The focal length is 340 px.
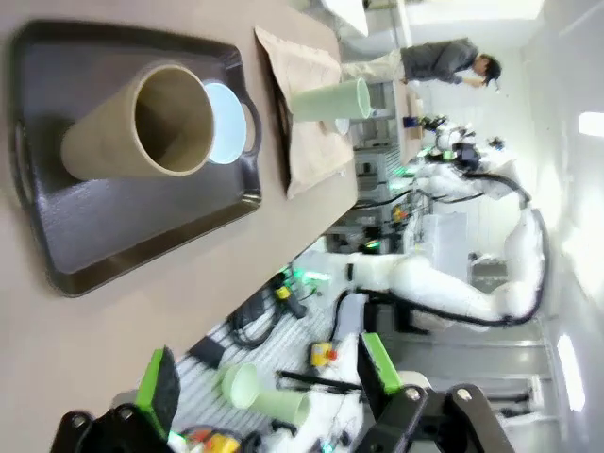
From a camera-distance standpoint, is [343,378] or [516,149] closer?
[343,378]

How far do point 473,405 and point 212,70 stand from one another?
55.1 cm

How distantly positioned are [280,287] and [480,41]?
401.7 centimetres

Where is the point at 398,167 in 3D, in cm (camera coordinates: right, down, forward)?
(84.5, -54.3, 265.9)

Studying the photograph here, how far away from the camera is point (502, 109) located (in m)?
3.94

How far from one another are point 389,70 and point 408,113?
0.38 m

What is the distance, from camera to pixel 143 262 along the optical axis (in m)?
0.37

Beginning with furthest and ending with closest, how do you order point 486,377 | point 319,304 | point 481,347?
point 481,347
point 486,377
point 319,304

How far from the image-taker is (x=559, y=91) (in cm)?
269.6

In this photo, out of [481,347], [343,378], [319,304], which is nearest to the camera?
[319,304]

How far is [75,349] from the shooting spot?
31.0 centimetres

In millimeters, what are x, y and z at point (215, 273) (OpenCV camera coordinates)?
(-124, 61, 528)

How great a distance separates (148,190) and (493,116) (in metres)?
4.97

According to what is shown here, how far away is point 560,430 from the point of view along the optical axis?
6.824 feet

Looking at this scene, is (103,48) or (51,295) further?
(103,48)

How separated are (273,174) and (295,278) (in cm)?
46.3

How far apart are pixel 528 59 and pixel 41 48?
5.18 meters

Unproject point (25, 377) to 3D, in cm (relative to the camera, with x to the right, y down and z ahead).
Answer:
(-27.4, 14.6, 24.9)

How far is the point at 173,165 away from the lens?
0.28 meters

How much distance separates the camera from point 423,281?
0.92m

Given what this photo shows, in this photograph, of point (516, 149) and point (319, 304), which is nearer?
point (319, 304)

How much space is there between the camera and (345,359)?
1.30 metres

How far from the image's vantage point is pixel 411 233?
251.8 cm
